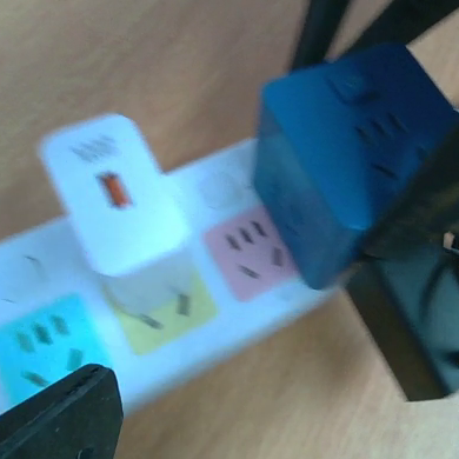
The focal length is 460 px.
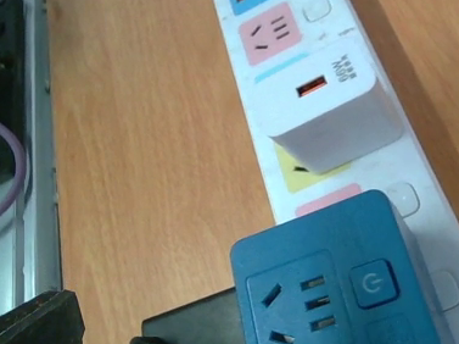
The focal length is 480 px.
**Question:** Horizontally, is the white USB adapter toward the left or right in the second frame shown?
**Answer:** Right.

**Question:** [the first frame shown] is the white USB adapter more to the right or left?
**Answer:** Left.

